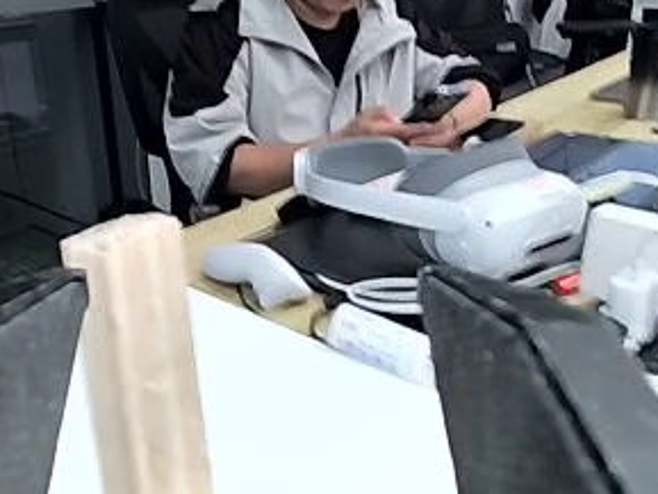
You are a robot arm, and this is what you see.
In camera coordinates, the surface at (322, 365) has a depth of 55.3 centimeters.
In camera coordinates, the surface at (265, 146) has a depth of 109.0 centimeters.
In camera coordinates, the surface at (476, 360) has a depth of 8.2 centimeters.
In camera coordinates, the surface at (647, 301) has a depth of 55.3 centimeters.
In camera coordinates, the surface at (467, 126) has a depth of 116.4 centimeters.
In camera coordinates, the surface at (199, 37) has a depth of 112.1 centimeters.
